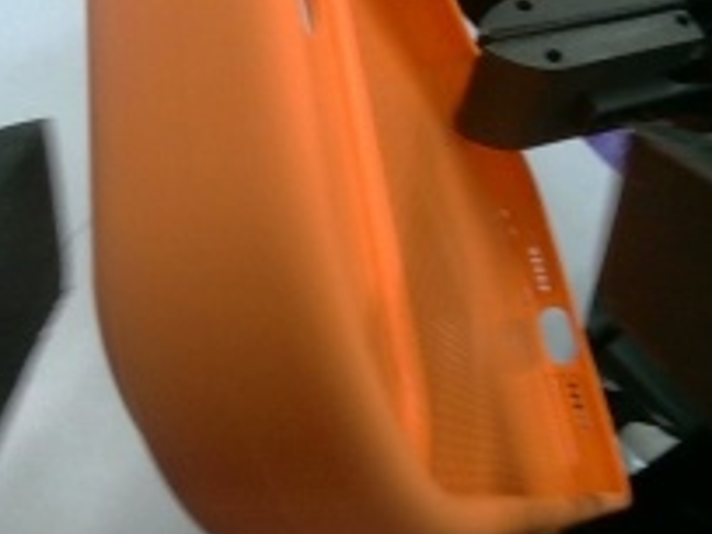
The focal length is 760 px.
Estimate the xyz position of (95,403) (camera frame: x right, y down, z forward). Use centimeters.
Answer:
(-7.4, 3.8, 21.0)

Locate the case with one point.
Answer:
(280, 249)

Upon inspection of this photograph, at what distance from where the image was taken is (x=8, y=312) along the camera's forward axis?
0.083 meters

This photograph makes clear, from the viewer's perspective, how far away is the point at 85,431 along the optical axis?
0.670 ft

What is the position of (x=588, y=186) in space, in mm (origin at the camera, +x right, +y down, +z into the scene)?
(141, -50, 476)

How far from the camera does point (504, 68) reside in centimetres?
13.0

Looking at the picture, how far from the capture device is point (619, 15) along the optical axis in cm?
13.8

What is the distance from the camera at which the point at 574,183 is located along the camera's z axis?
0.467 metres

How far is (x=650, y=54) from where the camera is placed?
5.24 inches

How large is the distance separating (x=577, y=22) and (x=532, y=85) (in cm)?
1.7

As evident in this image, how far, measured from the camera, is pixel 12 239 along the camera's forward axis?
3.23 inches

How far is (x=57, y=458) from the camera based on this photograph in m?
0.196
